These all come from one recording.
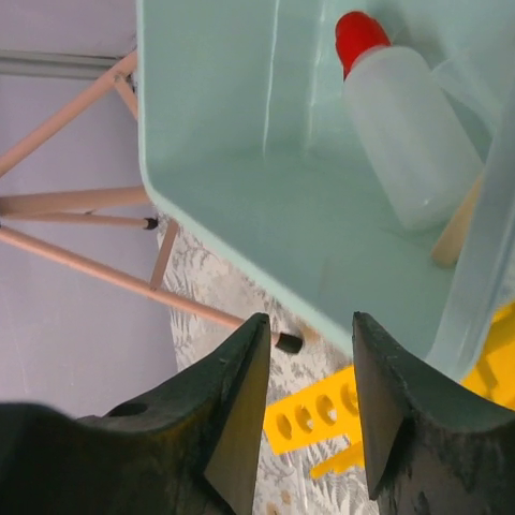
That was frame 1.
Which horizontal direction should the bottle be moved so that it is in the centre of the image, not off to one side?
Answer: Left.
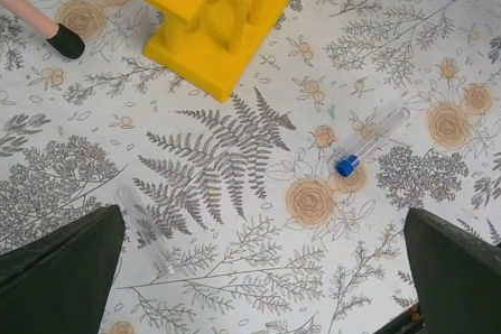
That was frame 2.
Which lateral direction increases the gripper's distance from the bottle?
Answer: Left.
